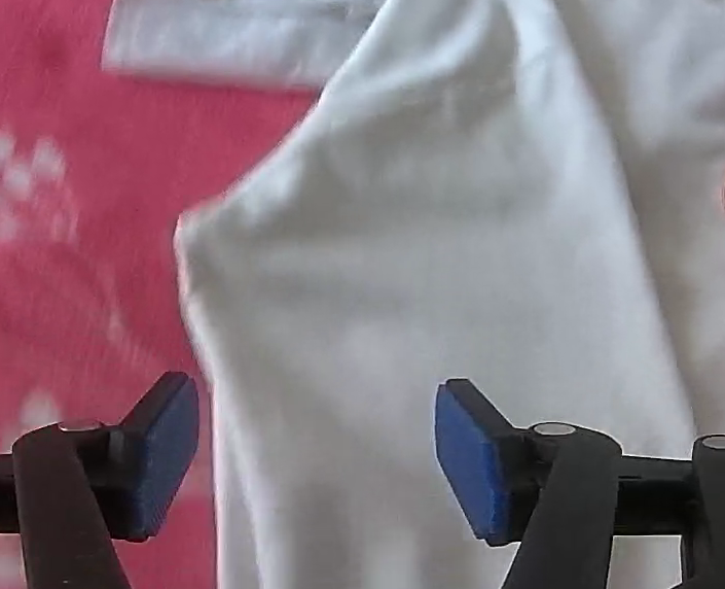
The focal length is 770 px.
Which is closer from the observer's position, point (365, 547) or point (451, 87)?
point (365, 547)

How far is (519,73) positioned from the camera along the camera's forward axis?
1.020ft

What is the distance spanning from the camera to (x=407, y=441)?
241 millimetres

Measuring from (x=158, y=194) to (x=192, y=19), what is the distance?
0.291 ft

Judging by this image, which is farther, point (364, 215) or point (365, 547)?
point (364, 215)

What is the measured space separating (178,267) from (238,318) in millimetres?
28

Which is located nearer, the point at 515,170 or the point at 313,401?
the point at 313,401

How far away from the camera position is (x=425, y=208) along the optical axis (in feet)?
0.937

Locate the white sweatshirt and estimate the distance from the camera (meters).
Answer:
(531, 195), 0.297 meters

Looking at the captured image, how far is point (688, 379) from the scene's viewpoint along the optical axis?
271 mm

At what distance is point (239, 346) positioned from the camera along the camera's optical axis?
245 mm

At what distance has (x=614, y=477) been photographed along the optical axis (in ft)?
0.300

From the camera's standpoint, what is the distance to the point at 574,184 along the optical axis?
29.8cm

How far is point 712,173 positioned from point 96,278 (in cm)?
26.3

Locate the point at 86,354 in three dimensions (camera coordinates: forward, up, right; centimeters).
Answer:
(24.5, -2.1, -9.2)

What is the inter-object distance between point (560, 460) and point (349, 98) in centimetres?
22.3

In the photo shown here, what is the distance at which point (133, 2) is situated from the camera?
31.2 cm

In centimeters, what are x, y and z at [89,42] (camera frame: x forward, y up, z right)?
(31.5, 11.1, -12.2)
